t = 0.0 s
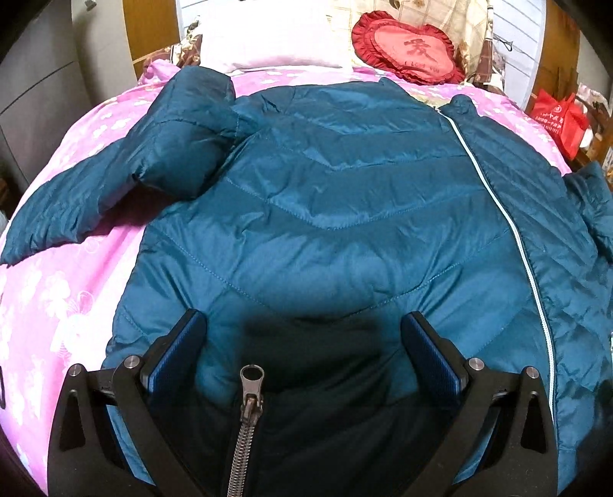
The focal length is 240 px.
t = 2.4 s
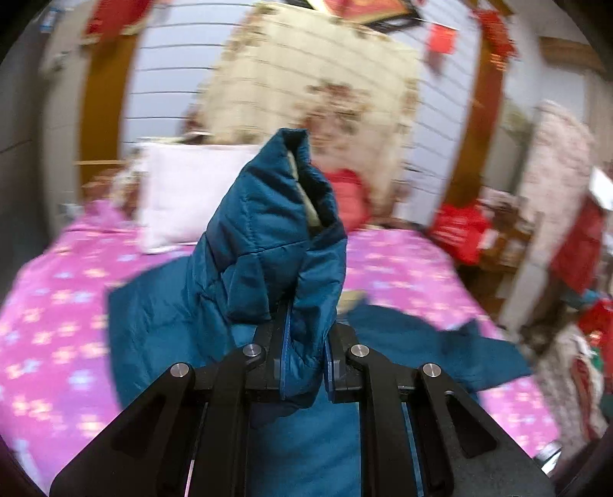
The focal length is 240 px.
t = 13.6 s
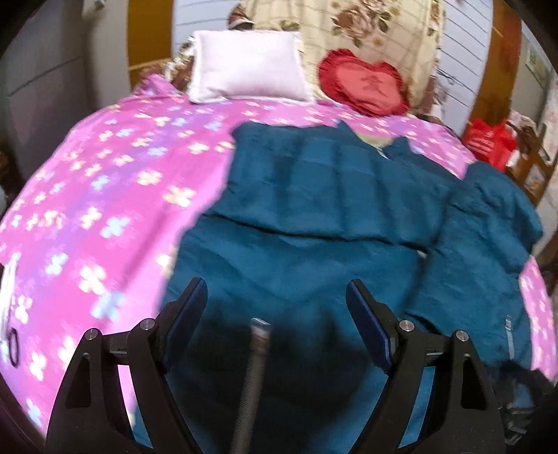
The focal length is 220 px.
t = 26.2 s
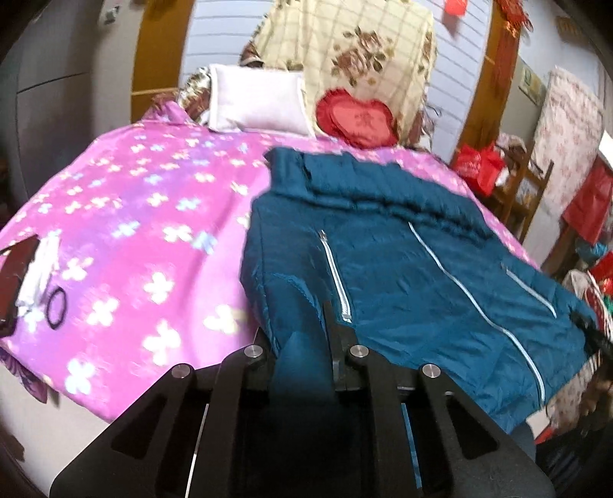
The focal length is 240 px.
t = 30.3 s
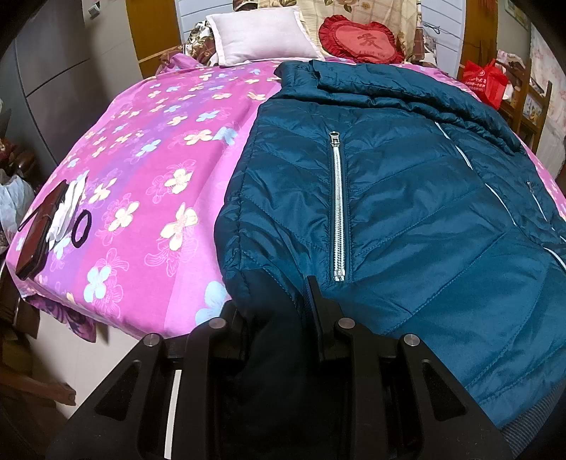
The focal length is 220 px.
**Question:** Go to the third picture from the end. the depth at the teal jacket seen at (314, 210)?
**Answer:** approx. 23.2 cm

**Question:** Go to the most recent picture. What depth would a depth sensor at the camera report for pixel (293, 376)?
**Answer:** approx. 7.0 cm

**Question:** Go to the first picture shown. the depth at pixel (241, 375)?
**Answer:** approx. 8.4 cm

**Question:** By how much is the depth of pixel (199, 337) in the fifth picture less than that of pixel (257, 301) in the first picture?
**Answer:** 3.8 cm

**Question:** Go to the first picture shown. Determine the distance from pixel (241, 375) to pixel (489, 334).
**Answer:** approx. 11.8 cm

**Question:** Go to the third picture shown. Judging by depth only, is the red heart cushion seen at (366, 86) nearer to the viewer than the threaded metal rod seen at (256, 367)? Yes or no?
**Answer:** no

